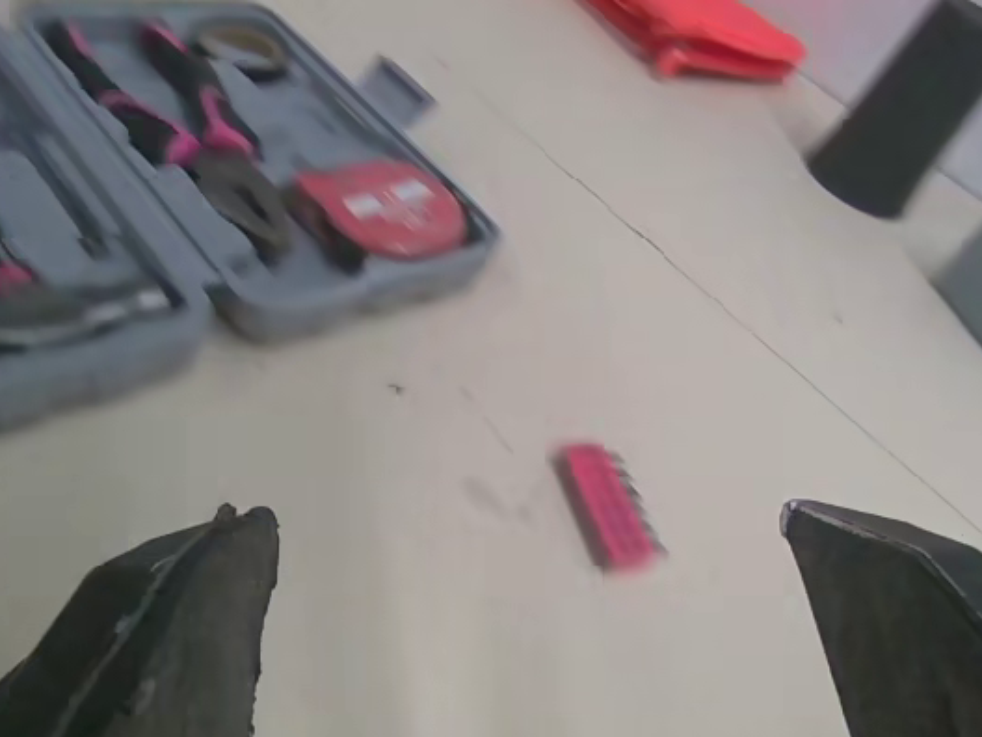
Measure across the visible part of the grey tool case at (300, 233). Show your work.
Real size ≈ 17.2 cm
Opposite edges: (4, 233), (497, 233)
Size in the image = 497 - 4 = 493 px
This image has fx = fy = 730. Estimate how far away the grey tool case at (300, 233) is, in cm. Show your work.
Distance = focal length · real size / size in the image = 730 · 17.2 / 493 = 25.5 cm
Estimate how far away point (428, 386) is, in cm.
26.2
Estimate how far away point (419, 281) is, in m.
0.274
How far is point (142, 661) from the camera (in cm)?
6.1
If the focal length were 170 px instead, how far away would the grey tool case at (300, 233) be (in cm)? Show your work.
Distance = focal length · real size / size in the image = 170 · 17.2 / 493 = 5.9 cm
